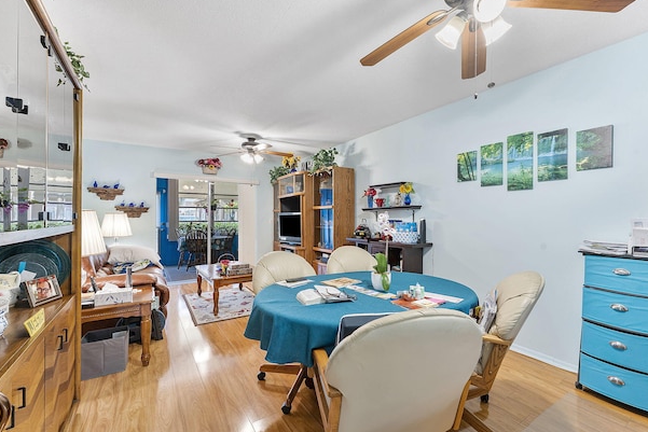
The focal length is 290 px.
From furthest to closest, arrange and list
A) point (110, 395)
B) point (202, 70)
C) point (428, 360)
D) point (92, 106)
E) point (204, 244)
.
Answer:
point (204, 244) → point (92, 106) → point (202, 70) → point (110, 395) → point (428, 360)

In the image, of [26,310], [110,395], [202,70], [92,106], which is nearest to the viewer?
[26,310]

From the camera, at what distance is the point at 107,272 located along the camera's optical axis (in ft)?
13.0

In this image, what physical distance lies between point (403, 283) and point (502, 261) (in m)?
1.21

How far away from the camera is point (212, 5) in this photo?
1730 mm

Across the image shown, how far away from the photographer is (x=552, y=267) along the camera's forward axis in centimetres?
245

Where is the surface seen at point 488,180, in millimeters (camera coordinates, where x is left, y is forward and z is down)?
(-1656, 2877, -356)

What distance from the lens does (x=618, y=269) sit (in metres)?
1.87

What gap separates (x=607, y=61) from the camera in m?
2.15

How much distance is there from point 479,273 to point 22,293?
136 inches

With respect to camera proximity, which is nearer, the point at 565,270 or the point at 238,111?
the point at 565,270

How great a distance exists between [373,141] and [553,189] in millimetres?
2435

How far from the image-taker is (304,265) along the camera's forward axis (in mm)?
2673

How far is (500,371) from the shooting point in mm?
2391

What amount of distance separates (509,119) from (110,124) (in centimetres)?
480

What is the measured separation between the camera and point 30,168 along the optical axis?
3.96 ft

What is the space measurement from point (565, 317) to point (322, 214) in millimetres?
3440

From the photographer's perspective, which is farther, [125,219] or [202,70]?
[125,219]

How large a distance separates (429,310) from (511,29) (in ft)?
6.64

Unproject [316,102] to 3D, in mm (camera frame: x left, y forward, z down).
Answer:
(79, 3195, -1244)

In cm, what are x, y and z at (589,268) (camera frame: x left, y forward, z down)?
(-188, 201, 37)

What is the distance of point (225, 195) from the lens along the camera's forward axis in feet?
21.5

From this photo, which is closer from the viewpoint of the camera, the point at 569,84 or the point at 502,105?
the point at 569,84
